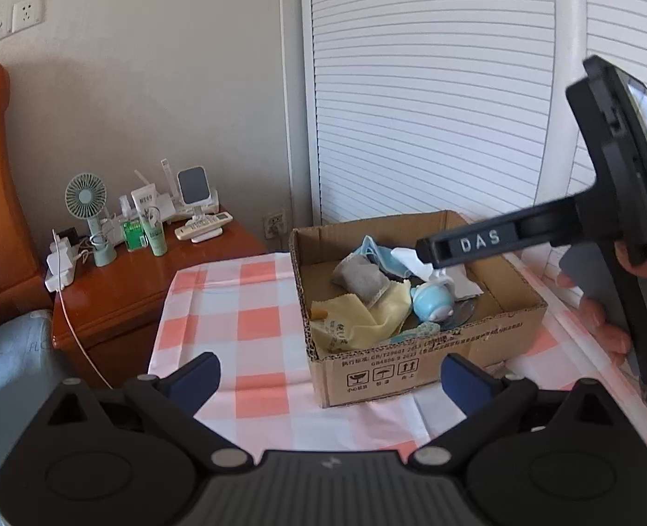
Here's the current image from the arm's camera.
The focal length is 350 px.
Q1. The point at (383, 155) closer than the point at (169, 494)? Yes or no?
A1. no

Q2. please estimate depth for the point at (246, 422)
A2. Estimated at 12.2 inches.

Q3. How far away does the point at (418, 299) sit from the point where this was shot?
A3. The point at (418, 299) sits about 14.6 inches away.

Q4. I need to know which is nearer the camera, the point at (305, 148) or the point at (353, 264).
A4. It's the point at (353, 264).

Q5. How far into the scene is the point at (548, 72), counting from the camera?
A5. It's roughly 15.3 inches from the lens.

